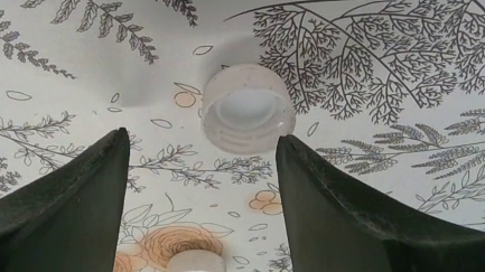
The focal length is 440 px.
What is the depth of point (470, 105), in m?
0.16
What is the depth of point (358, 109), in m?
0.16
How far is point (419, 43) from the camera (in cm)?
14.3
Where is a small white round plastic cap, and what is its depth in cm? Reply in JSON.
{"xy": [248, 111], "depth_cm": 15.1}
